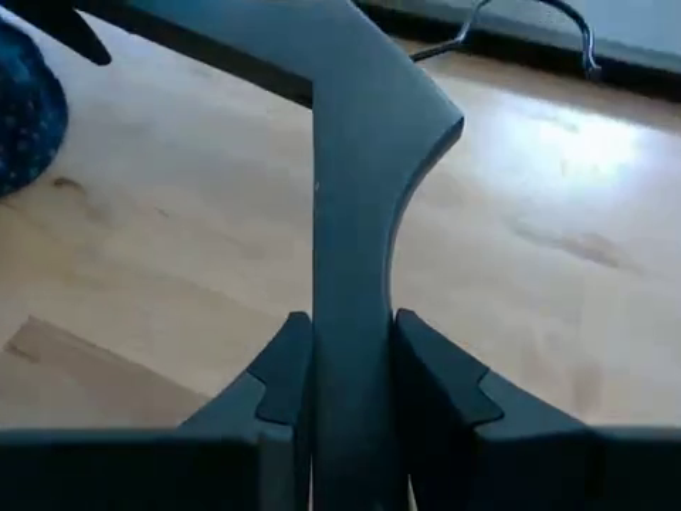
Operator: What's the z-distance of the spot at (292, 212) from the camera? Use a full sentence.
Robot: The estimated depth of the spot at (292, 212) from the camera is 9.5 in.
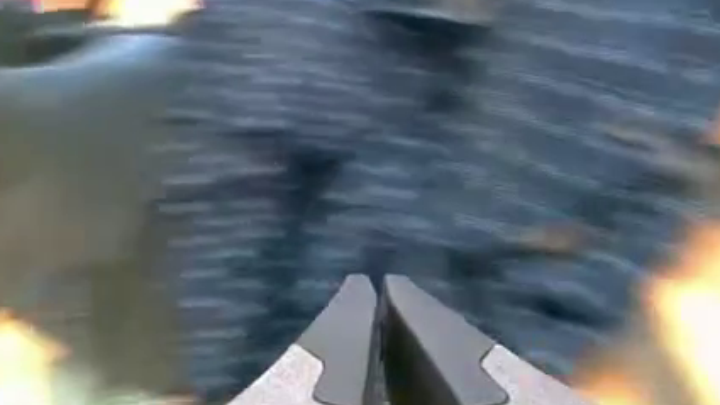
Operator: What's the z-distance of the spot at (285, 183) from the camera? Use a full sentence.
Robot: The estimated depth of the spot at (285, 183) from the camera is 10.5 in.
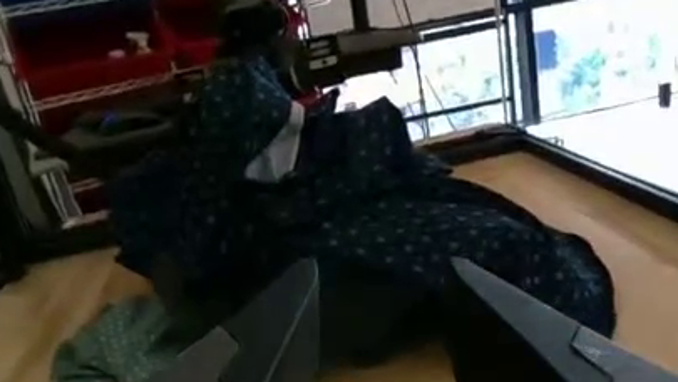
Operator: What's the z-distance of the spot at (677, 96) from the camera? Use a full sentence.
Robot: The estimated depth of the spot at (677, 96) from the camera is 150.1 in.
